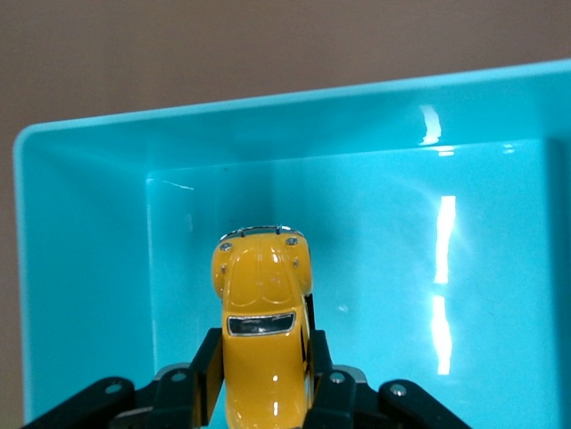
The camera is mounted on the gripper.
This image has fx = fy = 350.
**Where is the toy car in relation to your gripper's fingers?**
The toy car is between the two gripper fingers.

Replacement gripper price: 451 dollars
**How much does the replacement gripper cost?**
451 dollars

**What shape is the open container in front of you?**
Rectangular, with rounded corners

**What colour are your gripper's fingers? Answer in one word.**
Black

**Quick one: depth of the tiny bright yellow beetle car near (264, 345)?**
0.137m.

